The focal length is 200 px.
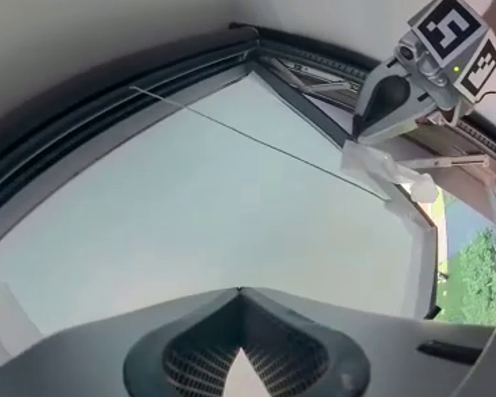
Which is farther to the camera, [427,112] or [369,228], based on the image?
[369,228]

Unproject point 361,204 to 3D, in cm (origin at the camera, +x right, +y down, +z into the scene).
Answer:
(28.6, 2.0, 48.3)

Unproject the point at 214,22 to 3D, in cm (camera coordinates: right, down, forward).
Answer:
(-9.1, -49.1, 45.0)

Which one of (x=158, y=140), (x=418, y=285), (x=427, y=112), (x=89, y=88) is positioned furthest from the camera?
(x=418, y=285)

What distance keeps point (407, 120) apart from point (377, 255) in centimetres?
35.6

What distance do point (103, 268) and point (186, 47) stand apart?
1.355 feet

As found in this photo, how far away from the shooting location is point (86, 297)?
220 millimetres

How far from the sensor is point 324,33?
1.351 feet

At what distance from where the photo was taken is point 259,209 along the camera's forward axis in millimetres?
378

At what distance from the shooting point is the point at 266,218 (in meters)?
0.374

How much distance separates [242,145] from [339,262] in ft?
1.039

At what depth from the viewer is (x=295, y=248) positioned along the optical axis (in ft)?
1.211

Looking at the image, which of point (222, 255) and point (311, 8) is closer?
point (222, 255)

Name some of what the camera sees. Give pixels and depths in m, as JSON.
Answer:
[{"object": "screen", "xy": [213, 199], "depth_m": 0.353}]

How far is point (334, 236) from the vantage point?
41.2 centimetres

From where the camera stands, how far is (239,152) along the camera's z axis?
0.420 metres

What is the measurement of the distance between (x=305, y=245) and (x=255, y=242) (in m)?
0.102

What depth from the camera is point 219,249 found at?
0.319 metres
